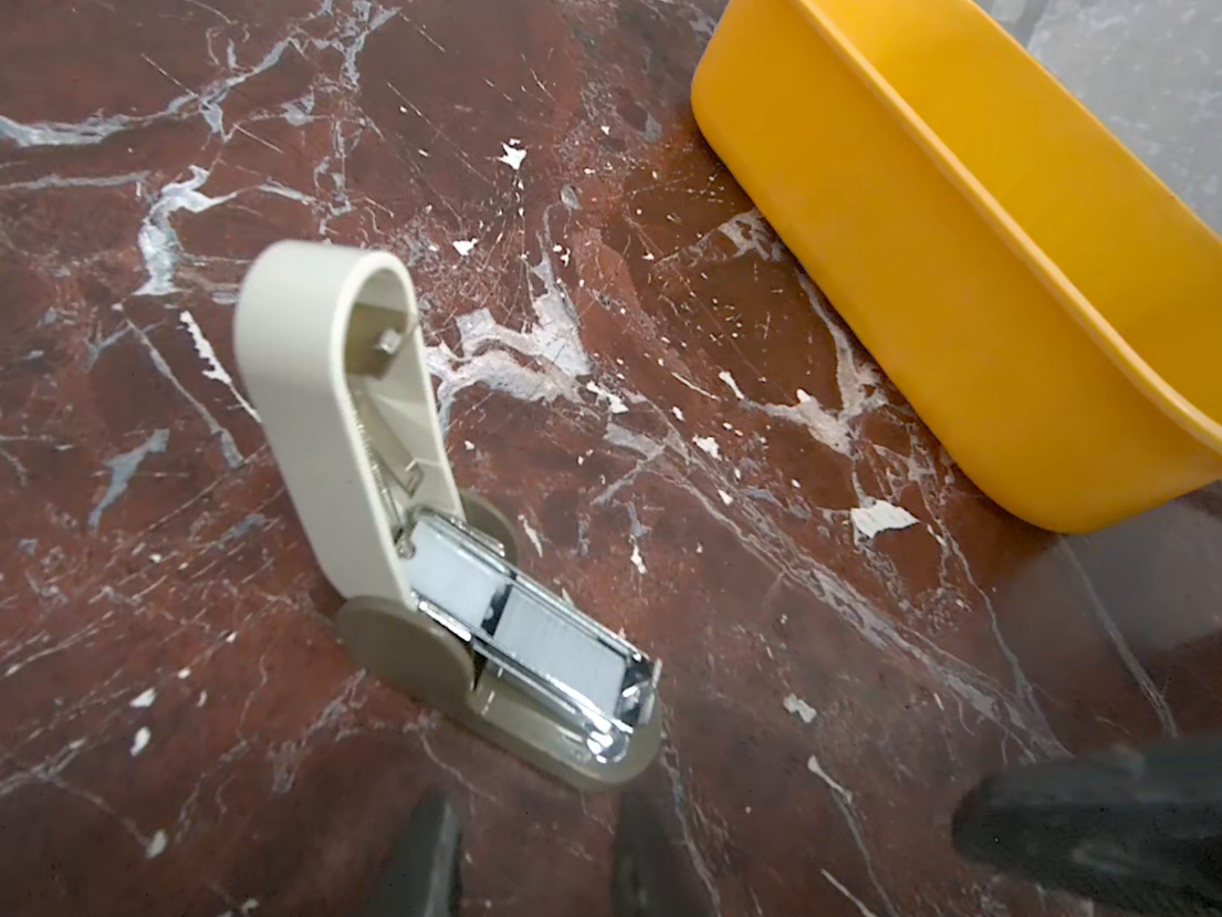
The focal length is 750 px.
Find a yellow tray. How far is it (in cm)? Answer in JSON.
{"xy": [1110, 370], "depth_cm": 20.2}
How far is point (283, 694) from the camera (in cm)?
13.2
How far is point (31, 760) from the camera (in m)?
0.113
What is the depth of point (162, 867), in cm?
11.2
